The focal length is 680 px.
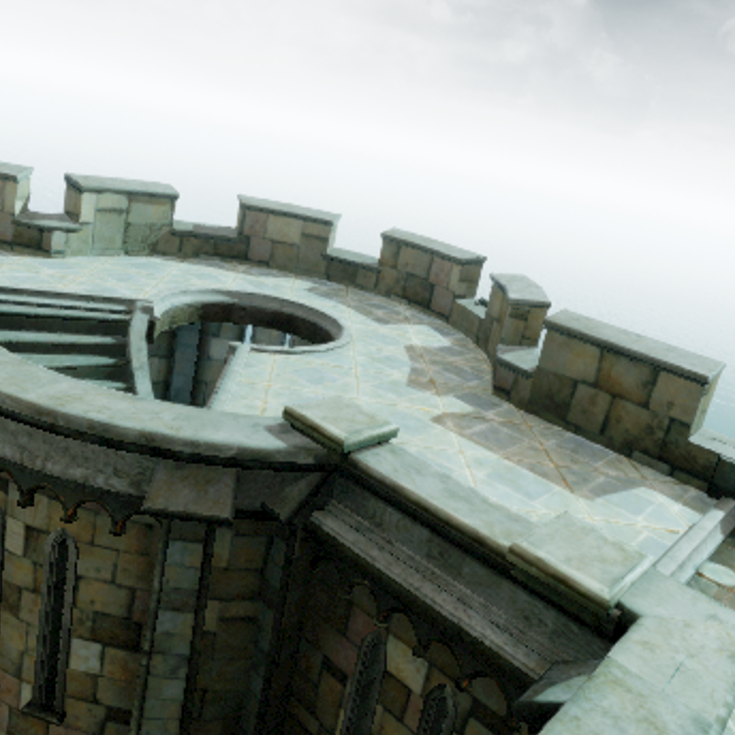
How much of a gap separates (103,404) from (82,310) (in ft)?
14.2

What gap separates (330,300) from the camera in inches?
572

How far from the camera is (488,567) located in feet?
21.7

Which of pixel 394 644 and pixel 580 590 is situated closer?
pixel 580 590

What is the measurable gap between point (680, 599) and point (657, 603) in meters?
0.29

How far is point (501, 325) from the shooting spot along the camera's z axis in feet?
39.3

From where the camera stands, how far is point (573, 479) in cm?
831

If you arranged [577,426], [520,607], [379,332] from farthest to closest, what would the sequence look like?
[379,332], [577,426], [520,607]

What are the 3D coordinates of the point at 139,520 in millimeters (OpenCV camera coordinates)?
(-2544, 1704, 8006)

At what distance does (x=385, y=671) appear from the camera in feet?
25.8

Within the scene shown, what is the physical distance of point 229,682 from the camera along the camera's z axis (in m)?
8.82

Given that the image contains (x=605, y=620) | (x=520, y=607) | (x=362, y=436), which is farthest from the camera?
(x=362, y=436)

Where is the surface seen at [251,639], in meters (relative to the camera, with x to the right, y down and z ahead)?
(-1.39, 3.30, 8.67)

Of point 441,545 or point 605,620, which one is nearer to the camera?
point 605,620

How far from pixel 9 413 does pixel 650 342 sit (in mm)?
7925

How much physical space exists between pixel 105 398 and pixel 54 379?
723 mm

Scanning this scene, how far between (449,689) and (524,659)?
131 centimetres

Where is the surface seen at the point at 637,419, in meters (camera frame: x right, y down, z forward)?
(3.67, 0.70, 9.11)

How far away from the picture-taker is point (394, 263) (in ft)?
50.7

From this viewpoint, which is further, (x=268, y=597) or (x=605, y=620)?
(x=268, y=597)

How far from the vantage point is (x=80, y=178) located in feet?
45.0

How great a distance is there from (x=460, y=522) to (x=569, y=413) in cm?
386

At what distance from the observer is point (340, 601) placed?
27.0 feet
